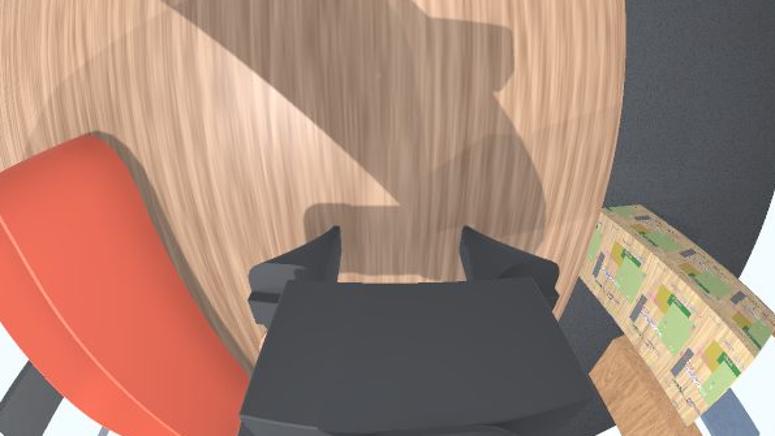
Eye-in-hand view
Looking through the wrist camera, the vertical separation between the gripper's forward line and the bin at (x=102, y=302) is 0.5 centimeters down.
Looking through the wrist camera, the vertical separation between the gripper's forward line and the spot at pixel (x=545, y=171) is 3.7 centimeters up.
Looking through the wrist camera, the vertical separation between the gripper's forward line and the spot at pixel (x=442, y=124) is 6.1 centimeters up.
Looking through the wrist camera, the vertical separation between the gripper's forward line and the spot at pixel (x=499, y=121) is 6.3 centimeters up.
